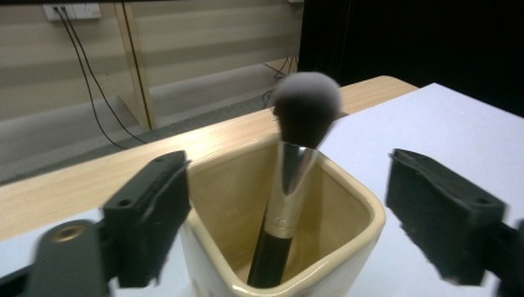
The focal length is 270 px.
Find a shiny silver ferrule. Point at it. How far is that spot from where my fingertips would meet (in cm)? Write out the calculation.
Where the fingertips would meet: pixel (285, 166), depth ~ 11.4 cm
Shiny silver ferrule: pixel (297, 157), depth ~ 13.8 cm
Forward = object depth - fingertip depth = 13.8 - 11.4 = 2.4 cm
Right of the fingertips ~ 0.8 cm
Down from the fingertips ~ -0.3 cm
Total distance = sqrt(forward**2 + right**2 + down**2) = sqrt(2.4**2 + 0.8**2 + (-0.3)**2) = 2.5 cm
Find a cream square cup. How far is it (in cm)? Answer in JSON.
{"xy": [342, 218], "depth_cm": 14.6}
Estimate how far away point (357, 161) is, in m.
0.321
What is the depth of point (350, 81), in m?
1.390
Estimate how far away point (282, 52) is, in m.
1.753
